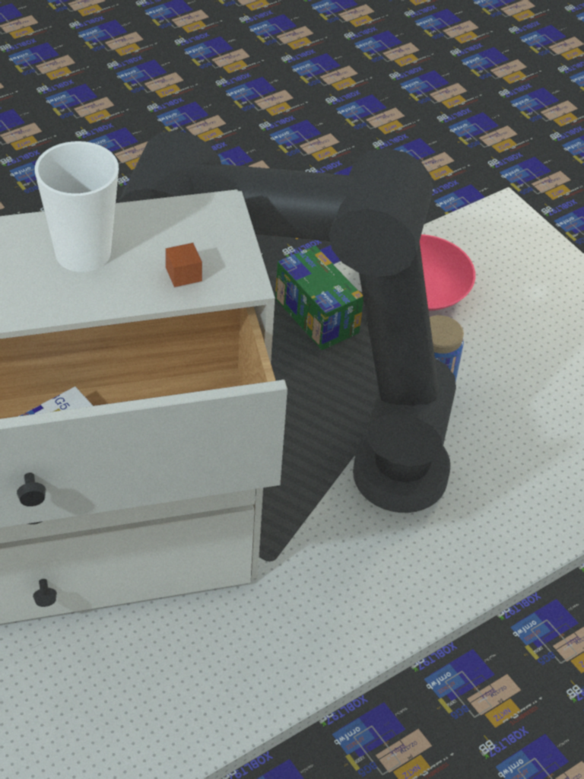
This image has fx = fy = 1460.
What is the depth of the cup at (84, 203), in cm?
143.7
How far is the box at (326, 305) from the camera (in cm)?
208.4
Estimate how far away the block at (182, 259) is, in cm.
146.0
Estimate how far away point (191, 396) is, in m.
1.36
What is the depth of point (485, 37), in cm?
415.9
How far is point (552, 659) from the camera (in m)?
2.82
